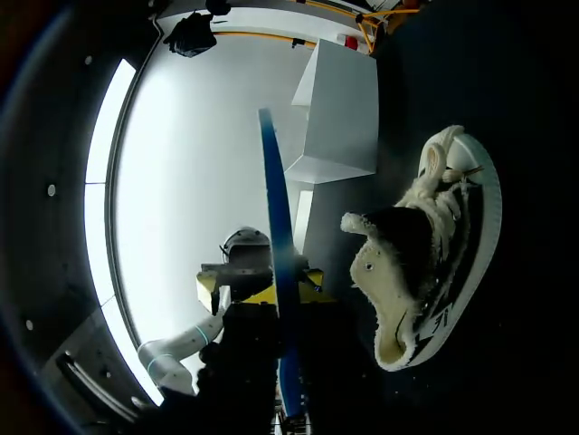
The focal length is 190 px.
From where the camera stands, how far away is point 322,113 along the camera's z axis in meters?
0.290

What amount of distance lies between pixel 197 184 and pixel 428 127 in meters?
1.558

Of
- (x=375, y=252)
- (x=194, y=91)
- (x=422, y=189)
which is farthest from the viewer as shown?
(x=194, y=91)

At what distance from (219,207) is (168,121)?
919 mm

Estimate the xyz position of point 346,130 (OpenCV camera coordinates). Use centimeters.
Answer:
(9.6, -15.0, 30.3)

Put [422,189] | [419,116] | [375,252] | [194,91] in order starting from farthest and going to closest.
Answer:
[194,91]
[419,116]
[422,189]
[375,252]

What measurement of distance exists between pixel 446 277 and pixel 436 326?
4.9cm

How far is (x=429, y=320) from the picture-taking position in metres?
0.100

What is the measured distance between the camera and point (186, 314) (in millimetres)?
1560

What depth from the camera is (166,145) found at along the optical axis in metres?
1.296

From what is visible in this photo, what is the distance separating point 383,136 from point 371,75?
0.152m

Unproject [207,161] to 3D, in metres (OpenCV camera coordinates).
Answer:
(-0.676, -0.437, 1.388)

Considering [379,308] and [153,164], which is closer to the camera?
[379,308]

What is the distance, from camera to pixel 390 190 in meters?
0.275

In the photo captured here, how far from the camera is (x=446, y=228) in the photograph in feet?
0.321

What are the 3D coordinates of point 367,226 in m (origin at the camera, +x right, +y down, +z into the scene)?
(0.045, 0.006, 0.105)

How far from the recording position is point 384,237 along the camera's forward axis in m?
0.097

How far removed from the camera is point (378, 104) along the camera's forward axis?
1.008 ft

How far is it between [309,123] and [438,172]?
9.06 inches

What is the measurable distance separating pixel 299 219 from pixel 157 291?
1.605 metres

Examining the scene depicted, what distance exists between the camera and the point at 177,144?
131.4cm

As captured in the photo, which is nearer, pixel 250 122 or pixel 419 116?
pixel 419 116

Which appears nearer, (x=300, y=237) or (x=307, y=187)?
(x=300, y=237)
